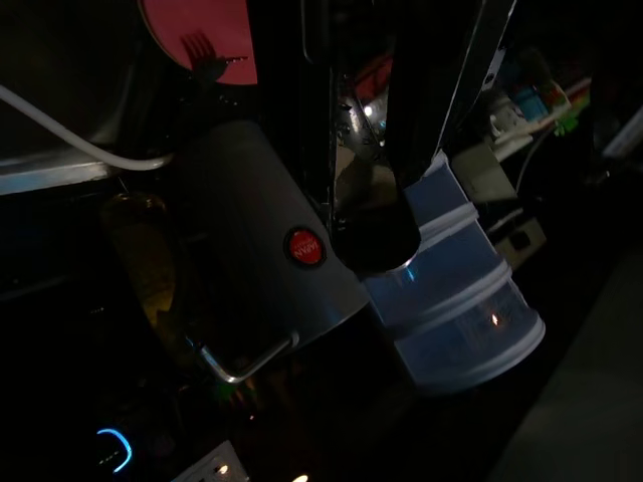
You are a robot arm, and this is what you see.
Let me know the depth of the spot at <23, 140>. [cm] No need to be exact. 38 centimetres
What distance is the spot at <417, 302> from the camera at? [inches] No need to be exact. 22 inches
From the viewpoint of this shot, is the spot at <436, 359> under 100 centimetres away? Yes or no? Yes
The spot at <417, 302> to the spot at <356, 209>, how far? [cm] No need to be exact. 50 centimetres
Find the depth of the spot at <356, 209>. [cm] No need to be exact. 9 centimetres
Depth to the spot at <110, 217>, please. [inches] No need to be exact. 18 inches
